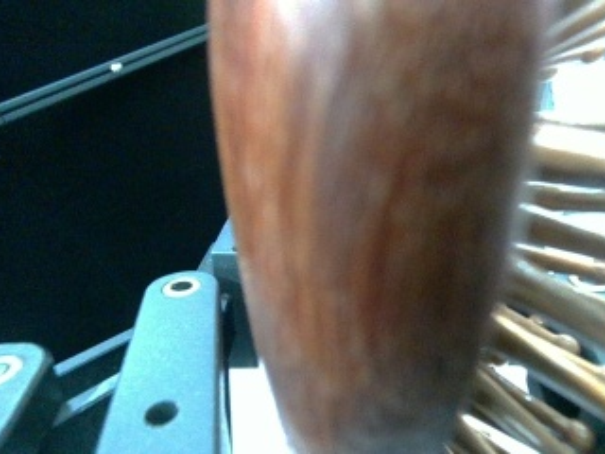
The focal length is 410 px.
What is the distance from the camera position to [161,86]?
1154 mm

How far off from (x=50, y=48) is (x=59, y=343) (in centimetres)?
78.8

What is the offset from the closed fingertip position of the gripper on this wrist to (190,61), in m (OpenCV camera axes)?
(-0.330, -0.471, 1.063)

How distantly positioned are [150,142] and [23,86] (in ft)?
1.002

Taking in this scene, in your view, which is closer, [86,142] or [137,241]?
[86,142]

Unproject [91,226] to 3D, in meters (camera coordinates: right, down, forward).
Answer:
(-0.583, -0.003, 1.182)

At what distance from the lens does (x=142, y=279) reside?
128.8 centimetres

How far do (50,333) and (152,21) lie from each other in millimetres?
902

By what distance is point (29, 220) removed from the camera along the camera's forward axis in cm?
110.7

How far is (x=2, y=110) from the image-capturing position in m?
0.961

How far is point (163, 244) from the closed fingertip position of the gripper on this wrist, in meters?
1.259

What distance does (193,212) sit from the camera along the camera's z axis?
1306 mm

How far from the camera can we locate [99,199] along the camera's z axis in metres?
1.172

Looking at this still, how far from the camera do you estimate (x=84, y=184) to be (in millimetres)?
1142

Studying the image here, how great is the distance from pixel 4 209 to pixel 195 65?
0.614 m

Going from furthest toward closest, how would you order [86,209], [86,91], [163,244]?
1. [163,244]
2. [86,209]
3. [86,91]

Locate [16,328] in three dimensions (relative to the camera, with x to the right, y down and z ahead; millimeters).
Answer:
(-767, 272, 1156)

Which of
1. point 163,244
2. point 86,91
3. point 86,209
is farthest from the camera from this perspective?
point 163,244

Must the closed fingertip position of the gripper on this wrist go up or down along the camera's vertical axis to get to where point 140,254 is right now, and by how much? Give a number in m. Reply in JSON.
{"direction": "down", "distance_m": 0.076}

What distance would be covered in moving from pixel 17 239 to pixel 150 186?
1.143 ft

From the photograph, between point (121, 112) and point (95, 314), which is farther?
point (95, 314)

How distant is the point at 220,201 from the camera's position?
1336 millimetres

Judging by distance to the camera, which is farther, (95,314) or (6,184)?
(95,314)

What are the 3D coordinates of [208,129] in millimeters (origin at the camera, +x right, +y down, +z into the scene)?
(-279, -293, 1257)

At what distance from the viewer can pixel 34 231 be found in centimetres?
112.1

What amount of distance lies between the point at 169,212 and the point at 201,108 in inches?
12.78
